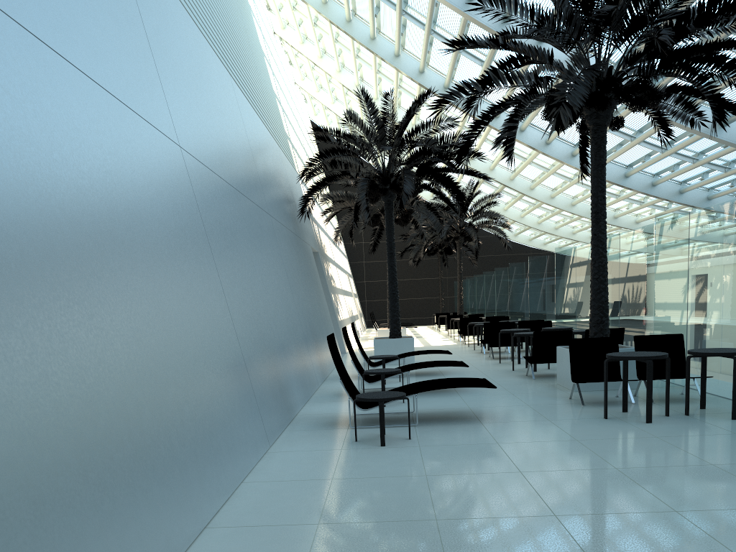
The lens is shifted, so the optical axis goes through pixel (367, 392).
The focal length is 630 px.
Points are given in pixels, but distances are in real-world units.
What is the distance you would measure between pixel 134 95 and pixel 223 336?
2238mm

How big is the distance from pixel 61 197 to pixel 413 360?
40.3ft

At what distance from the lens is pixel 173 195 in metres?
5.78

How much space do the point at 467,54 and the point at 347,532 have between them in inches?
688

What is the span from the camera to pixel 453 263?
39.8m

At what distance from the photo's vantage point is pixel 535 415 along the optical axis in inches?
315

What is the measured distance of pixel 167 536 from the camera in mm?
3787

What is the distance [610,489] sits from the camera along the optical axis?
4.84m

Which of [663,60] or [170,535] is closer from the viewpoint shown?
[170,535]

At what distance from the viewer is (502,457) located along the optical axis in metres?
5.98

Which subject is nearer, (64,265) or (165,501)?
(64,265)

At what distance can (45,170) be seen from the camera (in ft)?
11.4

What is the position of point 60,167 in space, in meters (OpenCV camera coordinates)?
(-1.80, -1.32, 3.67)

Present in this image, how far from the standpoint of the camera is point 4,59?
3.36 m

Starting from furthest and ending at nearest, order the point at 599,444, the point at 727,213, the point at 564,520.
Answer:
the point at 727,213 → the point at 599,444 → the point at 564,520

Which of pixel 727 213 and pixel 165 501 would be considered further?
pixel 727 213

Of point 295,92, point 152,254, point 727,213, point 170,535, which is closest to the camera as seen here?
point 170,535

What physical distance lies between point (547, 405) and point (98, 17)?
6762mm

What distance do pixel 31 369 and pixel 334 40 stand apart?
24315 mm

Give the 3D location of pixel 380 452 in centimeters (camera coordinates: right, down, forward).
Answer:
(13, 61, 642)

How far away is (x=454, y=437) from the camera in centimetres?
696

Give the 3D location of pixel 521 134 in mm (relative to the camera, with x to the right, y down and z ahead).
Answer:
(5099, -8591, 20821)

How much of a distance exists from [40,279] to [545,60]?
8.92 meters
